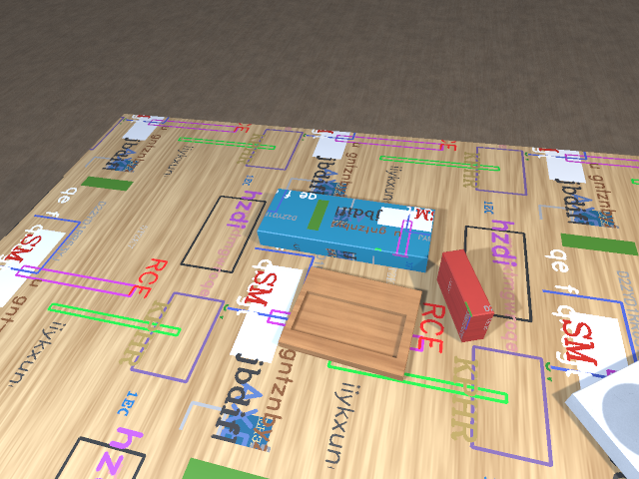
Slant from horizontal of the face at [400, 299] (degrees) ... 0
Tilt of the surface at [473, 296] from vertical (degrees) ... 90
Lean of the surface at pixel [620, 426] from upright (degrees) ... 90
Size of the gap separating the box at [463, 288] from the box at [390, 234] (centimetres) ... 1.2
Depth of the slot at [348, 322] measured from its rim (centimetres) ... 0.4
